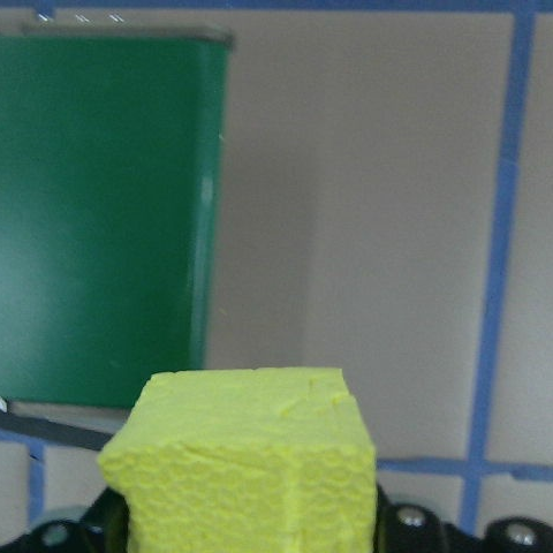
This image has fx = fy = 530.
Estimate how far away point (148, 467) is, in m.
0.12
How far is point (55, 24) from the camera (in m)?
0.29
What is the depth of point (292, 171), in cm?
27.8
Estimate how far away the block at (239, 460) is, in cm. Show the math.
Actual size ≈ 6.3 cm
Opposite edges: (98, 460), (373, 460)
Size in pixels = 373 - 98 = 275 px
Distance from the camera = focal length * actual size / size in pixels = 530 * 6.3 / 275 = 12.1 cm
